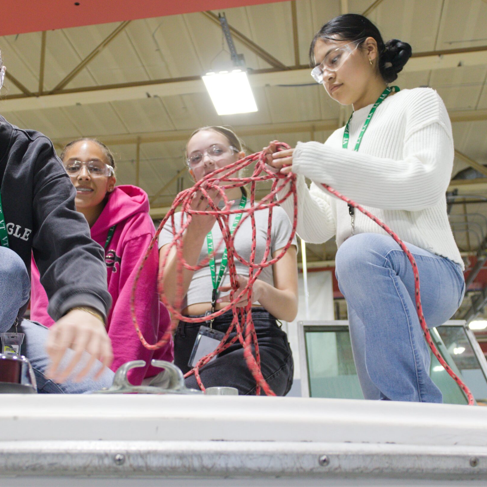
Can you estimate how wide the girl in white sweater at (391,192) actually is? About 36 centimeters.
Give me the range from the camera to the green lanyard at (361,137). About 223 centimeters.
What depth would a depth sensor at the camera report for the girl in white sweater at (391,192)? About 198 centimeters.
